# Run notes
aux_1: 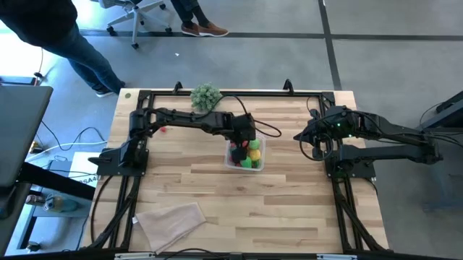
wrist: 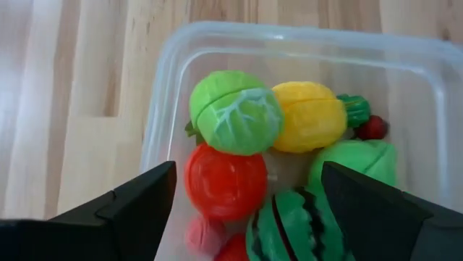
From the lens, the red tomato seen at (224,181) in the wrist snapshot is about 14 cm away.
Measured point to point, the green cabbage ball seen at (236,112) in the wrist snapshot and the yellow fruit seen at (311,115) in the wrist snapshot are 5 cm apart.
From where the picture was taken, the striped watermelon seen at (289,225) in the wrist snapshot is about 13 cm away.
